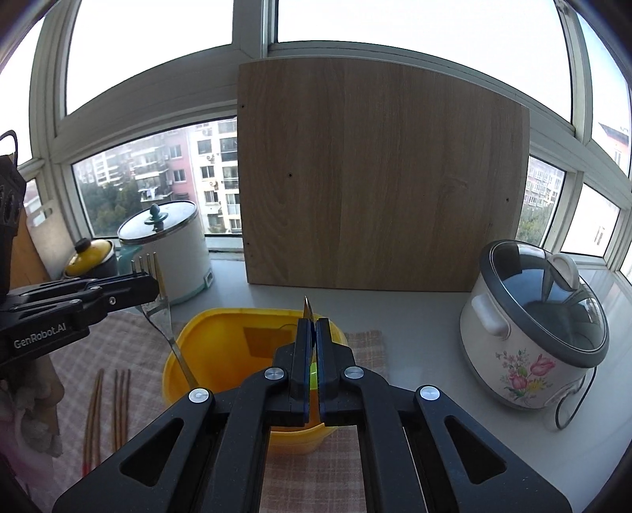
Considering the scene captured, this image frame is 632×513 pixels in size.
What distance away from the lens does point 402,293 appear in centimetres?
44.0

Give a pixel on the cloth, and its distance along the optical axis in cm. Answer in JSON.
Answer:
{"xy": [130, 346], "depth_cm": 31.2}

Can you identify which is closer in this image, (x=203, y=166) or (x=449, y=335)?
(x=449, y=335)

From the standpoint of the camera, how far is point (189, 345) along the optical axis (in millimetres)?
190

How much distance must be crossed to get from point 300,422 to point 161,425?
0.144 ft

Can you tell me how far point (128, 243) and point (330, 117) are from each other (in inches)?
15.00

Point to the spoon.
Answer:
[307, 309]

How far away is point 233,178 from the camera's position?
1.639ft

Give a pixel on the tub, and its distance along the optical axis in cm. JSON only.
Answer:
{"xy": [221, 346], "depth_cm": 22.5}

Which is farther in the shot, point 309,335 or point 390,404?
point 309,335

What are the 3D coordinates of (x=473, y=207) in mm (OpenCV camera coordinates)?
(290, -100, 359)

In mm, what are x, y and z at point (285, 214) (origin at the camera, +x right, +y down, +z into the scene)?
(-43, -81, 397)

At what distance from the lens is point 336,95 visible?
305 mm

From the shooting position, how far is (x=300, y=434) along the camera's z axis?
0.122 m

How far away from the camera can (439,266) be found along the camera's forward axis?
0.415 metres

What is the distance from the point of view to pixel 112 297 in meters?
0.107

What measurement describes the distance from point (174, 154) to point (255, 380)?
1.888ft

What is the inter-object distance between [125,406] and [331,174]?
47.4 cm

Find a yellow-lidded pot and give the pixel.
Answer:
[89,252]

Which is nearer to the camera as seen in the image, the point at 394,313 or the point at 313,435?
the point at 313,435

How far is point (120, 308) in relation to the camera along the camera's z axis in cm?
11.3

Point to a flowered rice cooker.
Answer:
(532,335)

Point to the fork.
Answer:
[160,312]
